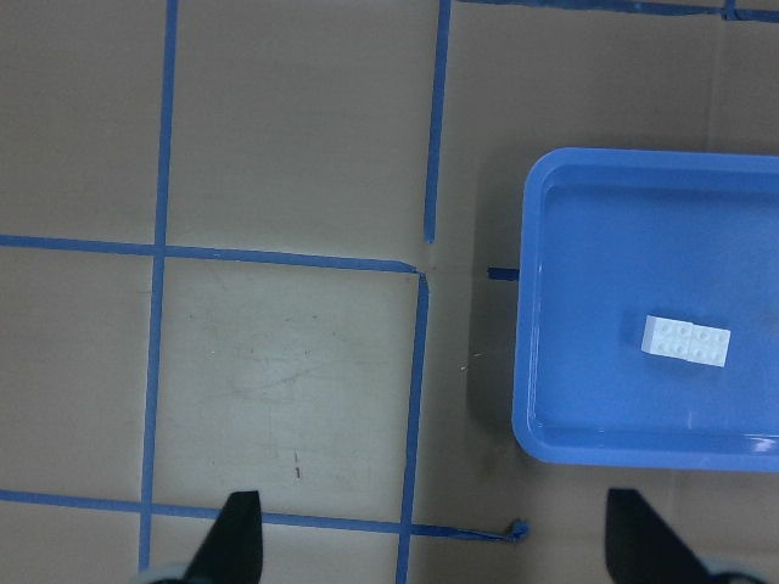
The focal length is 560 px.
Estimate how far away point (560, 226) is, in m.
0.497
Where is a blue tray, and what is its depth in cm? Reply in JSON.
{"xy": [634, 236], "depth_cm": 49.6}
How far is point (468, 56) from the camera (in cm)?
49.5
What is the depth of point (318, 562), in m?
0.522
